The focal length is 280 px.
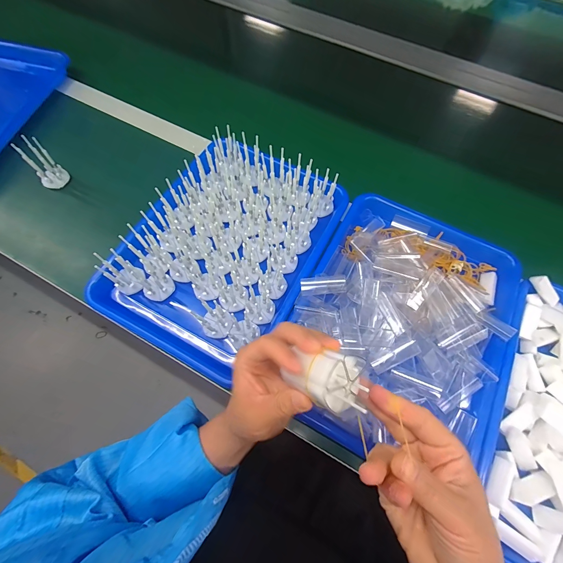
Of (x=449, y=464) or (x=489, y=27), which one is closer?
(x=449, y=464)

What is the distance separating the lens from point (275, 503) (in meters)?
0.34

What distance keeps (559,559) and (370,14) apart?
1.89 m

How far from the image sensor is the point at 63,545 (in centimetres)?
19.6

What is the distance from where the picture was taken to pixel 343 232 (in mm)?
418

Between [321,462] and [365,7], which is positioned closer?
[321,462]

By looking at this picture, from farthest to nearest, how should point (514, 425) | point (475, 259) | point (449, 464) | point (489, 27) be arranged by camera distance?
point (489, 27), point (475, 259), point (514, 425), point (449, 464)

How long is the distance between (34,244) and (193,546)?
1.519 ft

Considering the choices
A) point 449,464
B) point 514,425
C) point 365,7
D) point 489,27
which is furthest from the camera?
point 365,7

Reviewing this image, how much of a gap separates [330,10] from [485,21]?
68.2 centimetres

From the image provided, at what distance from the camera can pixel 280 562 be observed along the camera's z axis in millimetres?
311

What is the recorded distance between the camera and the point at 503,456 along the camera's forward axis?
0.31 m

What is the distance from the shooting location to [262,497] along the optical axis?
0.35 metres

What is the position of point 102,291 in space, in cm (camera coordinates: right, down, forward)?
(-23.9, 1.3, 38.0)

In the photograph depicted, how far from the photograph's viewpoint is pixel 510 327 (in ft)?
1.16

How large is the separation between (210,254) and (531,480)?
44.7cm

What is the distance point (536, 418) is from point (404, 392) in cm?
14.8

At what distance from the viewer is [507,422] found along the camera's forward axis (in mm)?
320

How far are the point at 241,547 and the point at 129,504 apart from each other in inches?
5.52

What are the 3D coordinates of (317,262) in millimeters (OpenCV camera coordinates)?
(49, -26, 390)

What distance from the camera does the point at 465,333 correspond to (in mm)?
341

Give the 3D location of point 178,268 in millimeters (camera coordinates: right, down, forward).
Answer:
(-137, -17, 378)

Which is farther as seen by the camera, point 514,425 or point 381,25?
point 381,25
